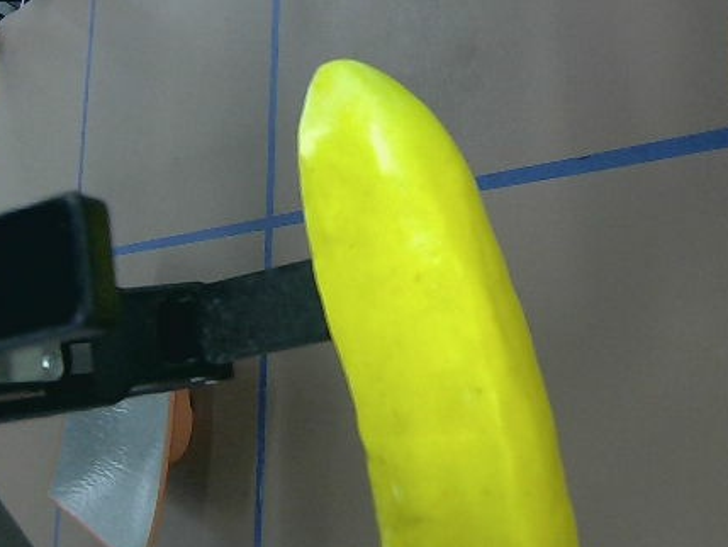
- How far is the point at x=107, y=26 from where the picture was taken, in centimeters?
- Roughly 95.0 centimeters.
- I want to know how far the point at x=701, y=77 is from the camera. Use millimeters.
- Around 383 millimeters.
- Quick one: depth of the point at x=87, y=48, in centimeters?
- Roughly 99.3 centimeters.
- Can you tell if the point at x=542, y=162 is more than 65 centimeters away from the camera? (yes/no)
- no
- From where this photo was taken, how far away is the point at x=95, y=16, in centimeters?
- It's roughly 97.9 centimeters from the lens.
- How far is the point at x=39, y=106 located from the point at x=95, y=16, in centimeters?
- That's roughly 18.9 centimeters.
